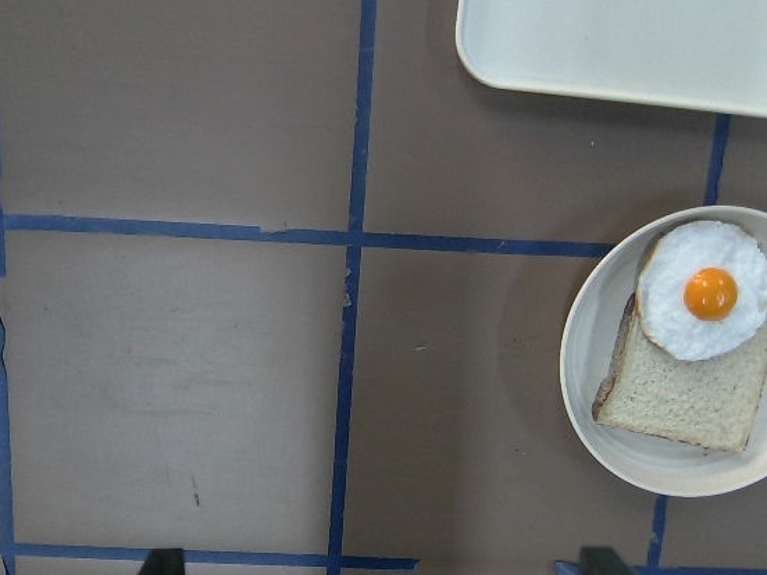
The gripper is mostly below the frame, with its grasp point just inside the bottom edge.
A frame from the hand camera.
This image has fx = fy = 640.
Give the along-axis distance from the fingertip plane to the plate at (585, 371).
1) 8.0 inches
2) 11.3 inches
2) 11.3 inches
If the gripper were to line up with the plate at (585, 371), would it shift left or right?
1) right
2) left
1) right
